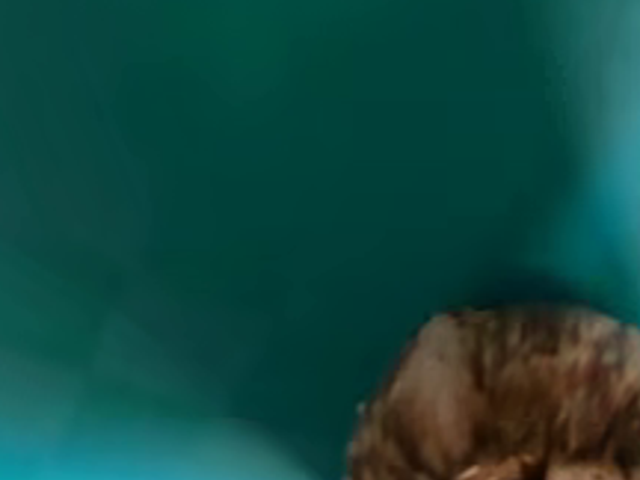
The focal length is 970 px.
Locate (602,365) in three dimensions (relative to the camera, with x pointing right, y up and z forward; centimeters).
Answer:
(2.4, -1.1, 8.0)

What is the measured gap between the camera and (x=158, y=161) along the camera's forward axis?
0.269 feet

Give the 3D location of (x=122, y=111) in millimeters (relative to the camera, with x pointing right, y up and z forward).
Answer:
(-15, 10, 80)

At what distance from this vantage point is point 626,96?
0.247 feet

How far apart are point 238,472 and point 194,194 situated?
3.1cm

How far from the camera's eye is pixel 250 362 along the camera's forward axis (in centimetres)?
9.2

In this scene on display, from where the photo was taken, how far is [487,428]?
0.080 metres

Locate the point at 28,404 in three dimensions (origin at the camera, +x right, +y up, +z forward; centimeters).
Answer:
(-2.6, -1.5, 9.6)

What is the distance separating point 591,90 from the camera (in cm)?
7.5

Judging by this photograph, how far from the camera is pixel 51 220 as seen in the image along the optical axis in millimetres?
86

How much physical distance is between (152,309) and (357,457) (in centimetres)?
2.2

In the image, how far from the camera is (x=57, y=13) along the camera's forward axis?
0.076 m

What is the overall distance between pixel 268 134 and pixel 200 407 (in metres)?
0.029

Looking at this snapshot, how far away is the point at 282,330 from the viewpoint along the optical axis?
0.296 feet

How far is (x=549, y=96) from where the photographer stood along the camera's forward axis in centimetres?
7.6
